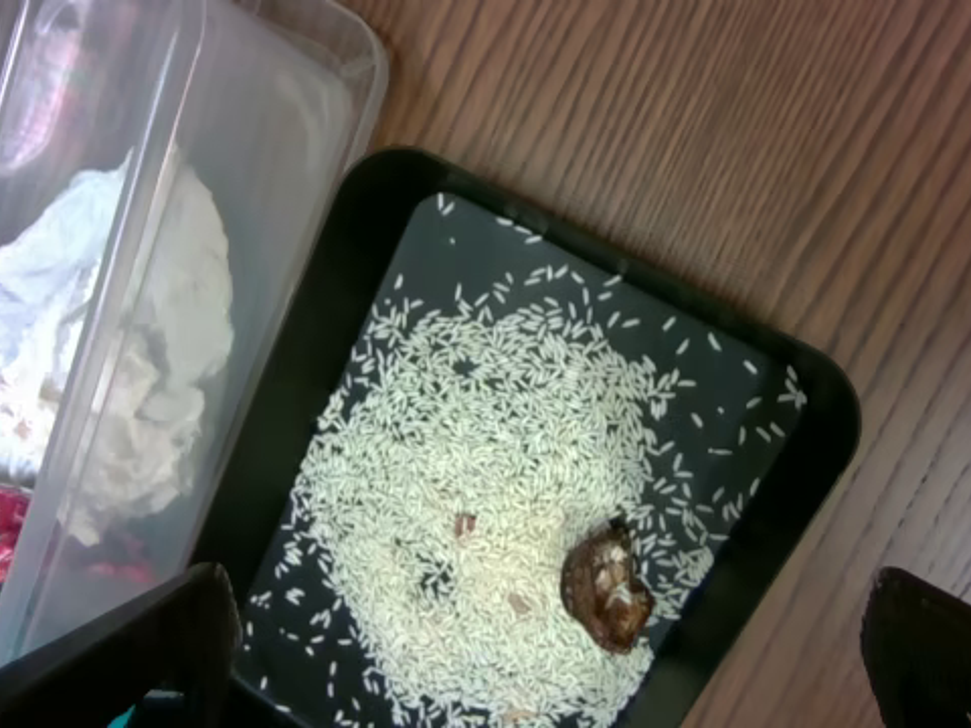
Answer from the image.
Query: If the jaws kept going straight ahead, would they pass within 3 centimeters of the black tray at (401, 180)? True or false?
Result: False
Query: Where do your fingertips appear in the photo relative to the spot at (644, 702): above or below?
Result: Above
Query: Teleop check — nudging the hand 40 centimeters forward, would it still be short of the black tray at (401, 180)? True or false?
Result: False
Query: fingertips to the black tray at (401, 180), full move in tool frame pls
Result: Left by 5.4 centimeters, up by 3.1 centimeters, forward by 17.5 centimeters
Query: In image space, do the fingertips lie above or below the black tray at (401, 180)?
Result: Below
